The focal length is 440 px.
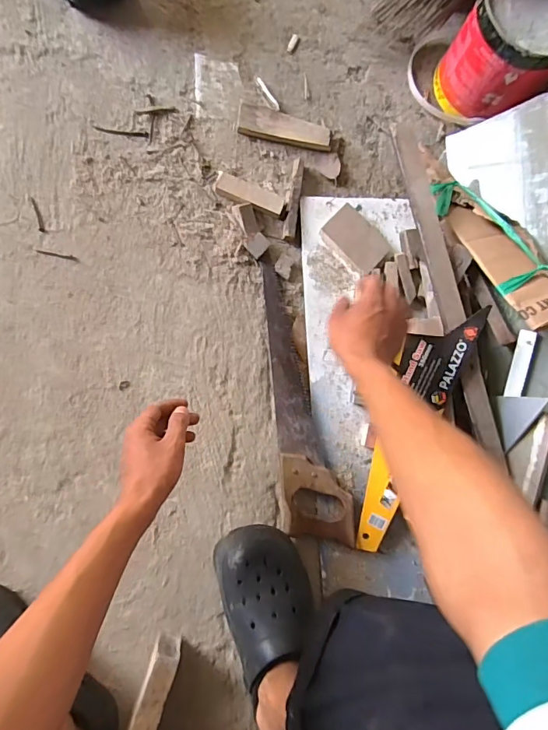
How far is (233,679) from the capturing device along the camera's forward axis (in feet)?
2.006

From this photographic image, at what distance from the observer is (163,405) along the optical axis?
0.515 m

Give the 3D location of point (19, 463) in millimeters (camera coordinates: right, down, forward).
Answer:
(-343, 133, 594)

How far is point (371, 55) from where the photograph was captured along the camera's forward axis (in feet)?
2.362

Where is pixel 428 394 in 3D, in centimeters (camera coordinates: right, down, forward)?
(20.8, 4.0, 59.3)

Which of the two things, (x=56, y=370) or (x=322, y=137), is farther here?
(x=322, y=137)

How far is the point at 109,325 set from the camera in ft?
2.064

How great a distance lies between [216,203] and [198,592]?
0.562 metres

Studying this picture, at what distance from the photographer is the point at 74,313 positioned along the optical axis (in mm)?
624

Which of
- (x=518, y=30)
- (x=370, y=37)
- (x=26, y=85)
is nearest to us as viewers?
(x=518, y=30)

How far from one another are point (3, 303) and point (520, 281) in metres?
0.698

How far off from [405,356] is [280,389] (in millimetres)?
180

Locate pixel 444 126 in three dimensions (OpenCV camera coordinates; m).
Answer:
(0.279, -0.391, 0.721)

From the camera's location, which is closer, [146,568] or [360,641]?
[360,641]

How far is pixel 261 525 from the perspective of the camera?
23.77 inches

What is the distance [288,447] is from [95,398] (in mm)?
280

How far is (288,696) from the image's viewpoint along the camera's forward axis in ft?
1.596

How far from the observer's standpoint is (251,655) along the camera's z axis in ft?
1.775

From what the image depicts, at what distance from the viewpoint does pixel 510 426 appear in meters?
0.600

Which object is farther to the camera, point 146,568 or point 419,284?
point 419,284

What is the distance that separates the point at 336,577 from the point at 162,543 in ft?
0.836

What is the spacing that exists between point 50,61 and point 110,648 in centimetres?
83.8

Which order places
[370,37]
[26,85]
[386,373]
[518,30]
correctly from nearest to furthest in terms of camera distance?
[386,373] < [518,30] < [26,85] < [370,37]
